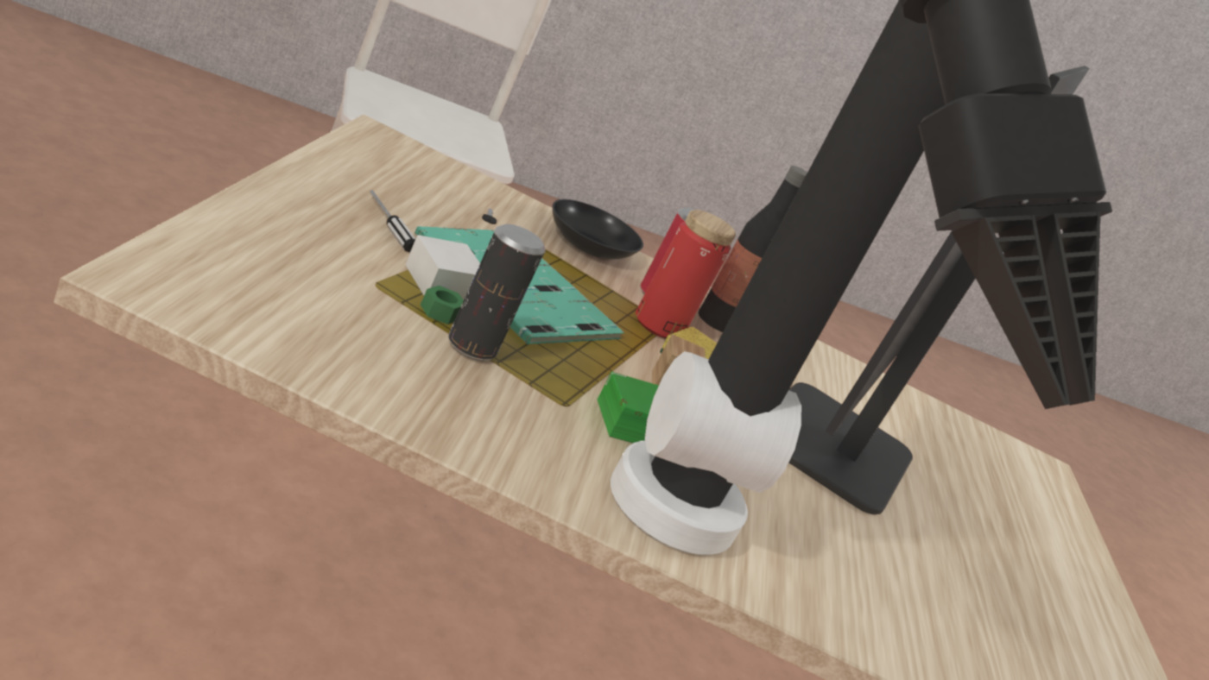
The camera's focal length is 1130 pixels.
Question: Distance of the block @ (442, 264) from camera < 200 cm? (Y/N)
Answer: Y

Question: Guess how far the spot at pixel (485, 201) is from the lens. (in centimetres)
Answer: ~152 cm

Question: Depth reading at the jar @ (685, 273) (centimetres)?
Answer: ~134 cm

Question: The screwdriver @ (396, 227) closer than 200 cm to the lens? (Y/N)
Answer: Y

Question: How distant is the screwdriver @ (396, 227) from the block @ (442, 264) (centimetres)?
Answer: ~13 cm

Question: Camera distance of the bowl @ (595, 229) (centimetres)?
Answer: ~159 cm

